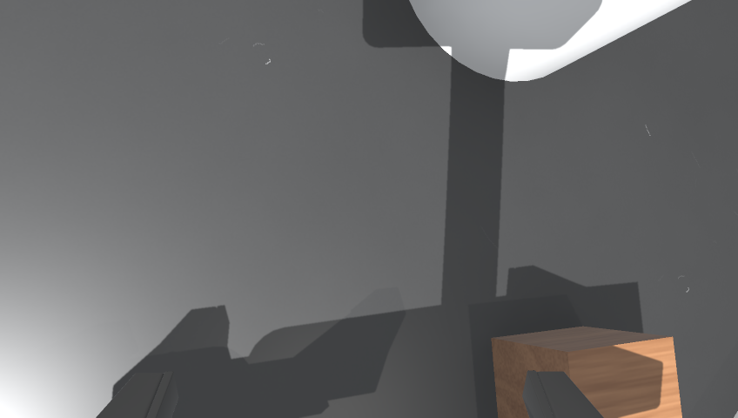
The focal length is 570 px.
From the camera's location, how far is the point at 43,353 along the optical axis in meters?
0.155

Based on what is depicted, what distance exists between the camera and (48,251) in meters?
0.158

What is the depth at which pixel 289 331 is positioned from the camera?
179 millimetres

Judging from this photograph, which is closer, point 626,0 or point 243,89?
point 626,0

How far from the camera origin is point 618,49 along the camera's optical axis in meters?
0.240

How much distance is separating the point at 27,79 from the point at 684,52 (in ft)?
0.845

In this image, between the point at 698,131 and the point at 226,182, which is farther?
the point at 698,131

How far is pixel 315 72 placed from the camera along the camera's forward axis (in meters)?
0.192

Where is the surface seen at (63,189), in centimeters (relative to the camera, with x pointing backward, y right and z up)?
(-16.1, -8.7, 0.6)

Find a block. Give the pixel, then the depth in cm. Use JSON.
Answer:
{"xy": [596, 368], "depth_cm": 16.8}

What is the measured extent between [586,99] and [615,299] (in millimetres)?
81

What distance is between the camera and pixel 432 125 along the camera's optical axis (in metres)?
0.205

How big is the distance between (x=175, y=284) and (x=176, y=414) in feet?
0.124

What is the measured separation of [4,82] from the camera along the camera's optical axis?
15.9cm

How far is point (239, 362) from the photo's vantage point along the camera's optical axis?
0.173 meters

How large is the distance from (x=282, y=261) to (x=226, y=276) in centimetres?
1.8

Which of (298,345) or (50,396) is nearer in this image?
(50,396)

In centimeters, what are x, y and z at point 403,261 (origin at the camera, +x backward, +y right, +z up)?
(-19.5, 1.2, -1.8)
